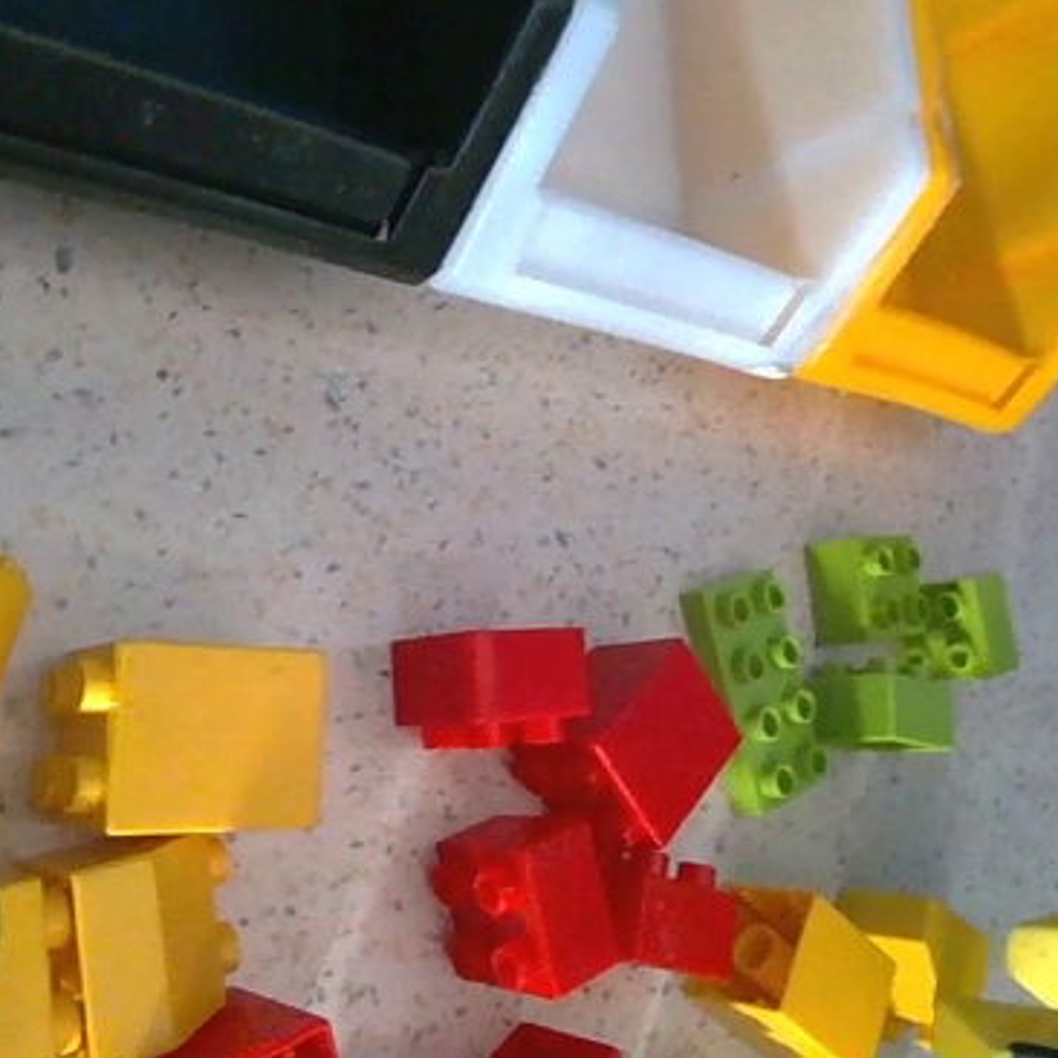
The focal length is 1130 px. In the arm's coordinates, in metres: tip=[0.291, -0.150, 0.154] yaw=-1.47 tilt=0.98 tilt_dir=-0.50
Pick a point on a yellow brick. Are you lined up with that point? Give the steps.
Yellow brick: at (183, 738)
Spot straight below the gripper: (61, 837)
Error right in the picture ≈ 0.015 m
Error up in the picture ≈ 0.017 m
Picture right, in the arm's axes = (cos(yaw), sin(yaw)) = (cos(-1.47), sin(-1.47)) = (0.101, -0.995)
Picture up, in the arm's axes = (-sin(yaw), cos(yaw)) = (0.995, 0.101)
Move = error right * picture right + error up * picture up = 0.015 * (0.101, -0.995) + 0.017 * (0.995, 0.101) = (0.018, -0.013) m
Goal = tip + move = (0.291, -0.150) + (0.018, -0.013) = (0.309, -0.163) m
Length of the move = sqrt(0.018^2 + (-0.013)^2) = 0.022 m
Lined up (within 0.02 m)? 0.022 >= 0.02, so no
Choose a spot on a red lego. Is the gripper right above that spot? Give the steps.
Red lego: at (484, 689)
Spot straight below the gripper: (61, 837)
Error right in the picture ≈ 0.077 m
Error up in the picture ≈ 0.029 m
Picture right, in the arm's axes = (cos(yaw), sin(yaw)) = (cos(-1.47), sin(-1.47)) = (0.101, -0.995)
Picture up, in the arm's axes = (-sin(yaw), cos(yaw)) = (0.995, 0.101)
Move = error right * picture right + error up * picture up = 0.077 * (0.101, -0.995) + 0.029 * (0.995, 0.101) = (0.037, -0.074) m
Goal = tip + move = (0.291, -0.150) + (0.037, -0.074) = (0.328, -0.224) m
Length of the move = sqrt(0.037^2 + (-0.074)^2) = 0.083 m
Lined up (within 0.02 m)? 0.083 >= 0.02, so no
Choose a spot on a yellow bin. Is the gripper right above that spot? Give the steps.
Yellow bin: at (1030, 209)
Spot straight below the gripper: (61, 837)
Error right in the picture ≈ 0.289 m
Error up in the picture ≈ 0.205 m
Picture right, in the arm's axes = (cos(yaw), sin(yaw)) = (cos(-1.47), sin(-1.47)) = (0.101, -0.995)
Picture up, in the arm's axes = (-sin(yaw), cos(yaw)) = (0.995, 0.101)
Move = error right * picture right + error up * picture up = 0.289 * (0.101, -0.995) + 0.205 * (0.995, 0.101) = (0.233, -0.267) m
Goal = tip + move = (0.291, -0.150) + (0.233, -0.267) = (0.524, -0.417) m
Length of the move = sqrt(0.233^2 + (-0.267)^2) = 0.354 m
Lined up (within 0.02 m)? 0.354 >= 0.02, so no
